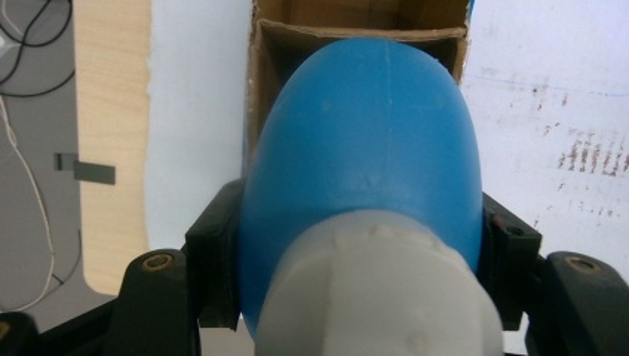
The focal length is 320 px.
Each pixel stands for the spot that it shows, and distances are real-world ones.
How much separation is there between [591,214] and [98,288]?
56.1 cm

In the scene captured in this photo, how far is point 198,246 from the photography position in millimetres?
76

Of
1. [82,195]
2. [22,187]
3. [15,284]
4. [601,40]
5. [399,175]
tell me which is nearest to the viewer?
[399,175]

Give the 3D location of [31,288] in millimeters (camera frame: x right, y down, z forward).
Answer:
(-966, 376, 1091)

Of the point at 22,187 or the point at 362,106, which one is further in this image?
the point at 22,187

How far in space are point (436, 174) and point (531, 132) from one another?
310 mm

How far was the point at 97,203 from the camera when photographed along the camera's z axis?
14.11 inches

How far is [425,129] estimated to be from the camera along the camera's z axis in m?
0.078

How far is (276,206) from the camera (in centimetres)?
7.7

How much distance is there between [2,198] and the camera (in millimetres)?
1024

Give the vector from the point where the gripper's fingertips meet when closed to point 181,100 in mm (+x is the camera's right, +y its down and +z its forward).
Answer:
(-141, -85, 203)

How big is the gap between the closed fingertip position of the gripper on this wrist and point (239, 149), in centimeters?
23.3

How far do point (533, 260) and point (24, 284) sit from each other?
1.489 m

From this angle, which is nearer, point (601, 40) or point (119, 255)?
point (601, 40)

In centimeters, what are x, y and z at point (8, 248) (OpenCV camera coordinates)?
(-101.5, 23.2, 105.9)

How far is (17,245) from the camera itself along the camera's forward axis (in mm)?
1057

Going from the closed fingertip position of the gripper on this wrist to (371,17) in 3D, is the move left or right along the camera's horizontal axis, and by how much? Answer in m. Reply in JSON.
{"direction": "right", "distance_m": 0.043}

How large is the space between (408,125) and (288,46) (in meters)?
0.118

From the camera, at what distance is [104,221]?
1.191 feet

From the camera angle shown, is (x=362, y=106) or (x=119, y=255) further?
(x=119, y=255)

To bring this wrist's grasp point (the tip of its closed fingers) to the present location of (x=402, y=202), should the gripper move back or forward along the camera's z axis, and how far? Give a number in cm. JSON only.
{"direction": "back", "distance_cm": 4.2}

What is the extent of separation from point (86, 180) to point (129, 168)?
0.053 m

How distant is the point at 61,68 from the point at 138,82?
33.96 inches

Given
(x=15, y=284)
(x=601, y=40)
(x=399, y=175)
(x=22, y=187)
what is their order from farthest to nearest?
1. (x=15, y=284)
2. (x=22, y=187)
3. (x=601, y=40)
4. (x=399, y=175)

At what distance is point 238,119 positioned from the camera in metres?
0.321

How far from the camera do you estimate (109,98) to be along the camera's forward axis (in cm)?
33.1

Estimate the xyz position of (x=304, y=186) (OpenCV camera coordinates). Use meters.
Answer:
(-0.002, 0.002, 0.074)
